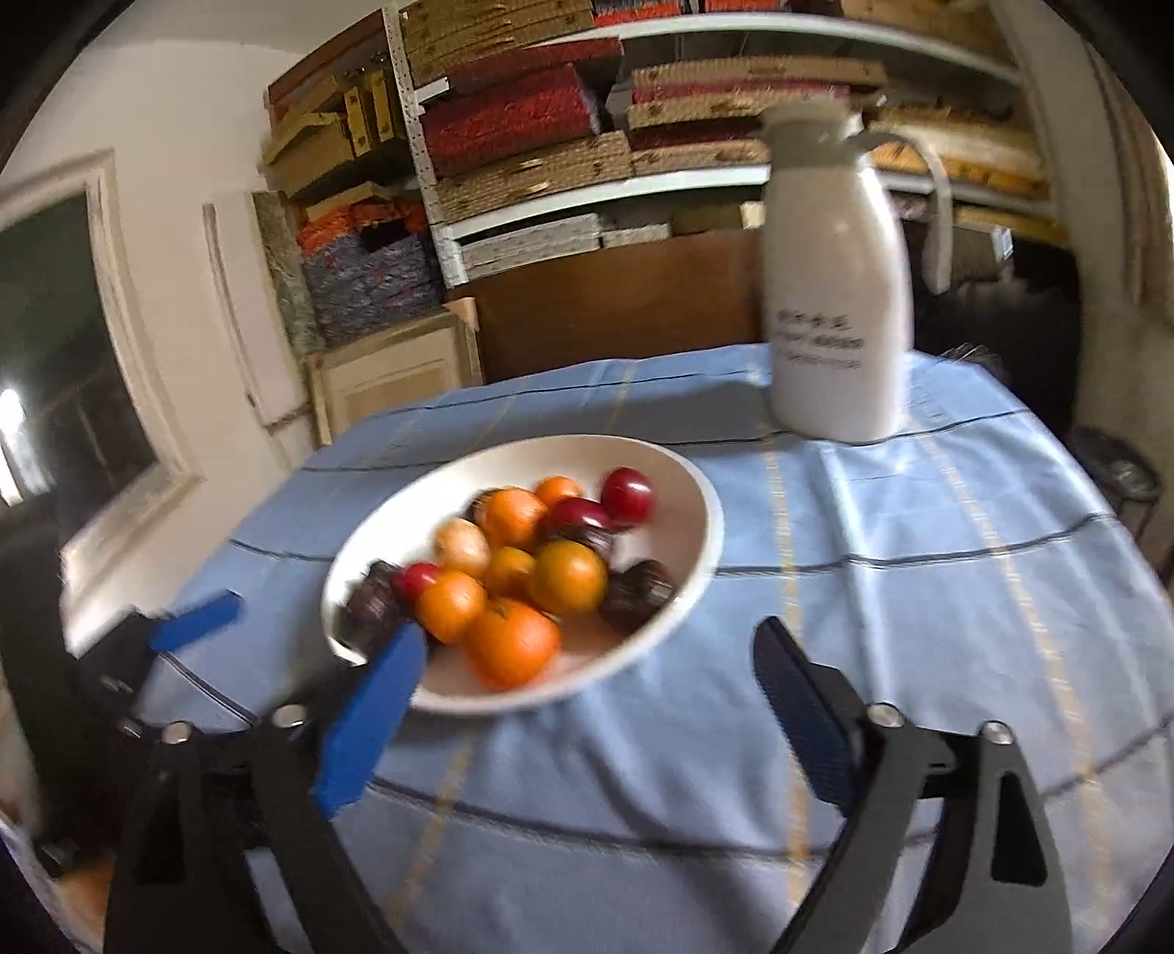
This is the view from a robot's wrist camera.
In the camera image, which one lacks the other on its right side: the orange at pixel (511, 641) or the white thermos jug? The white thermos jug
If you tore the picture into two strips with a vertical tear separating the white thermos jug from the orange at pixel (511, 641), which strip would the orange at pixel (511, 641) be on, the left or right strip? Left
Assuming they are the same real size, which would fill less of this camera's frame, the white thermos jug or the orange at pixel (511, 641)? The white thermos jug
